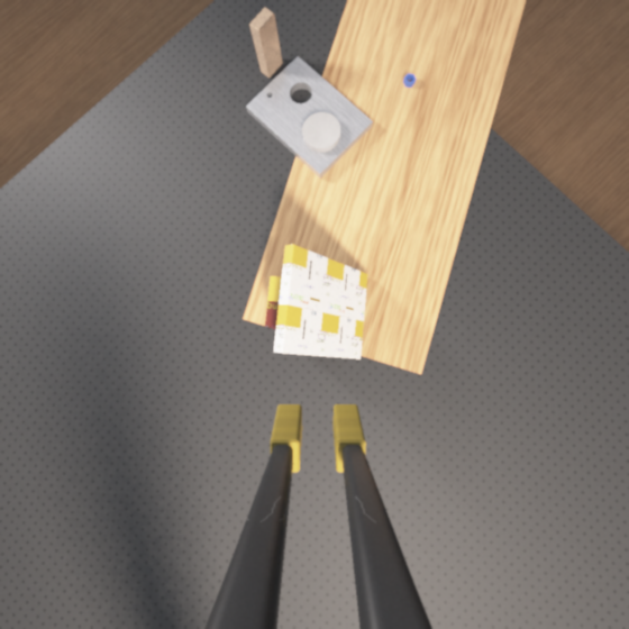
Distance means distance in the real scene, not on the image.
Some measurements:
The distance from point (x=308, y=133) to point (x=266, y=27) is 11.4 centimetres.
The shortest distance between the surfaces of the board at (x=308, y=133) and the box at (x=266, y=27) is 1.3 centimetres.
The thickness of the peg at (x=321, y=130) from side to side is 4.5 centimetres.
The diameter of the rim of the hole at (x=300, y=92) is 2.8 centimetres.
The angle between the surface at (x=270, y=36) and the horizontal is 90°.
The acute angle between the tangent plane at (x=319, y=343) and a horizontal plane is 50°.
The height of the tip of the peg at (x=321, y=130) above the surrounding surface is 0.8 centimetres.
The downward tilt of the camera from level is 84°.
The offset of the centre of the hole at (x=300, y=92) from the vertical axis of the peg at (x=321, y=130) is 6.0 centimetres.
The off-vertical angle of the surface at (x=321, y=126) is 90°.
